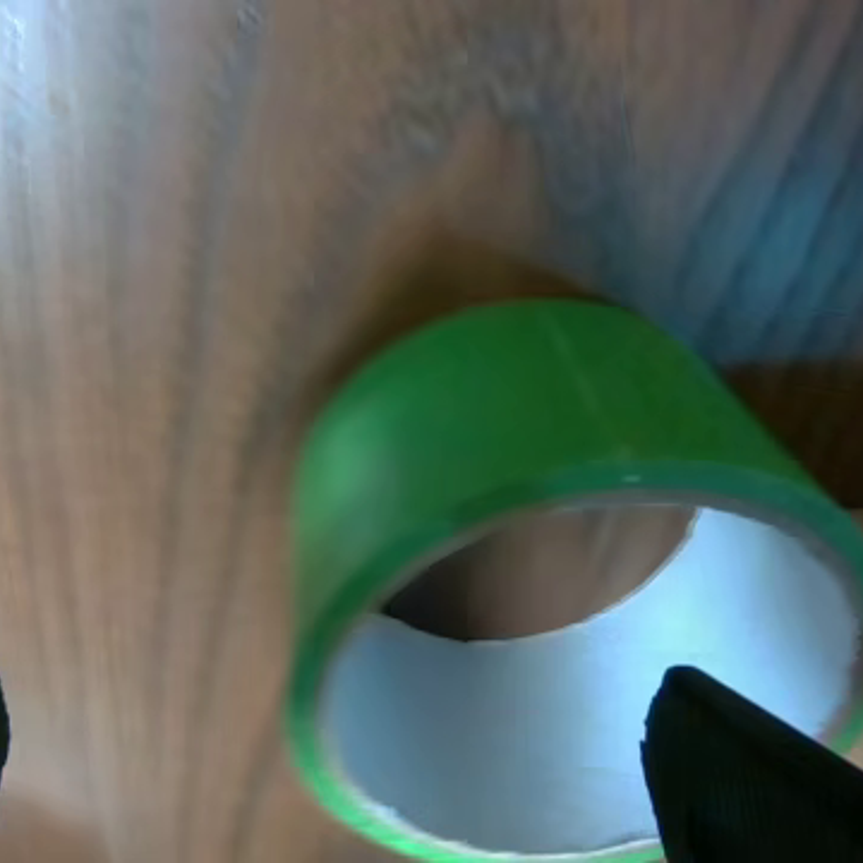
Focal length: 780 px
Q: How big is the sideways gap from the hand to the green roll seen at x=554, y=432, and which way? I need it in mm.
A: 34 mm to the right, more or less.
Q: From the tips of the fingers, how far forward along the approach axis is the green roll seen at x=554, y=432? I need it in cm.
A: Around 2.6 cm to go.
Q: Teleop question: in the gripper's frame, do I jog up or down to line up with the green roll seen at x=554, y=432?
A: Go up.
